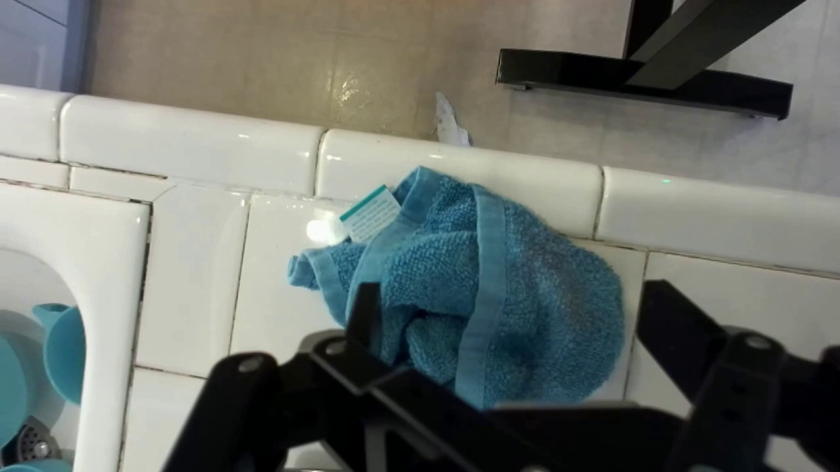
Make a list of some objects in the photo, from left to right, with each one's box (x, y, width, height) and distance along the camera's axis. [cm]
1. metal sink strainer: [0, 416, 61, 51]; 48.6 cm
2. teal cup: [0, 335, 36, 113]; 46.4 cm
3. white sink: [0, 250, 79, 211]; 49.2 cm
4. teal cup: [32, 304, 54, 100]; 43.4 cm
5. blue towel: [288, 167, 336, 241]; 21.6 cm
6. black metal stand: [496, 0, 309, 120]; 85.6 cm

